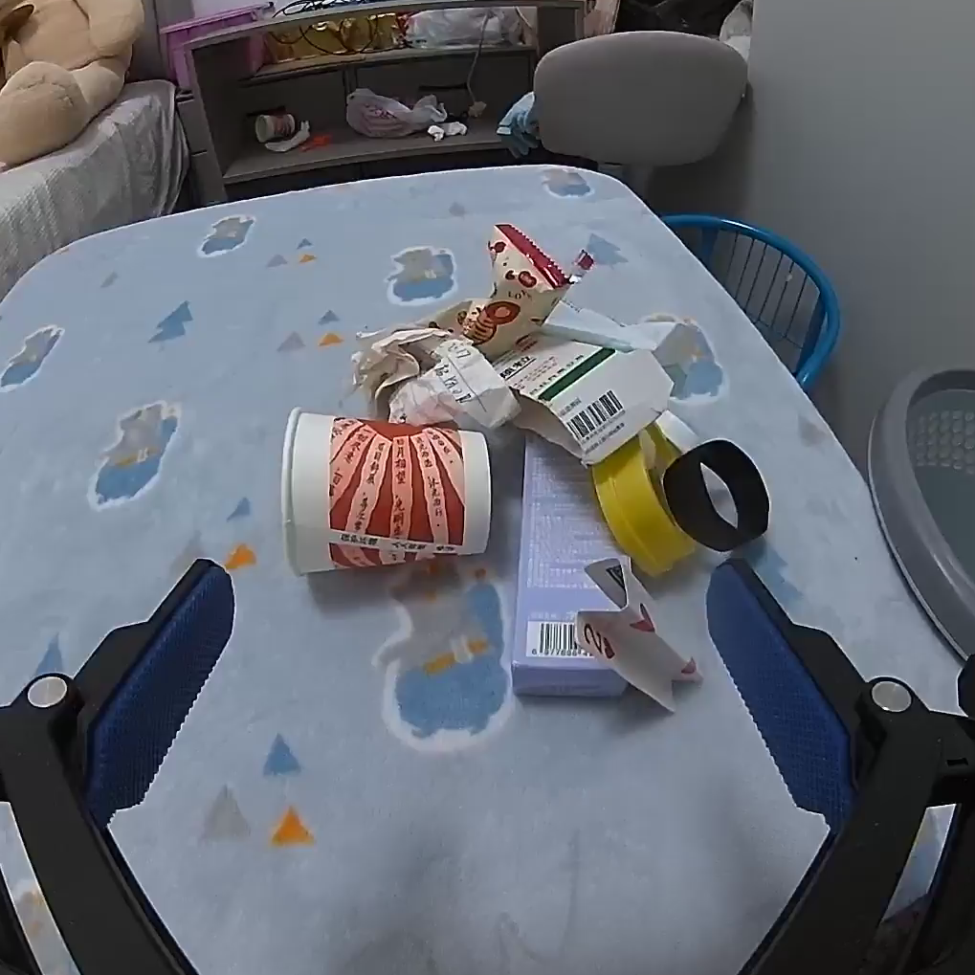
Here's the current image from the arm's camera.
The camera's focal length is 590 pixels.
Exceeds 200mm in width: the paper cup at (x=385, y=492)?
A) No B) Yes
A
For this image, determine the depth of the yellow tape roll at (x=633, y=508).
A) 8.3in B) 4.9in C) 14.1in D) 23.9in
A
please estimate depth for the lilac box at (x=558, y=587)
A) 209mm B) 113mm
A
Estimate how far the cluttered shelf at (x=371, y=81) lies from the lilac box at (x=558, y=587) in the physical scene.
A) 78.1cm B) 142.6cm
B
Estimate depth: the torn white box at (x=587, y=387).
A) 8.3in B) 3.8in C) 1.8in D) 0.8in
A
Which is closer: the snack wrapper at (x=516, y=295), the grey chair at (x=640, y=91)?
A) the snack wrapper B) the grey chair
A
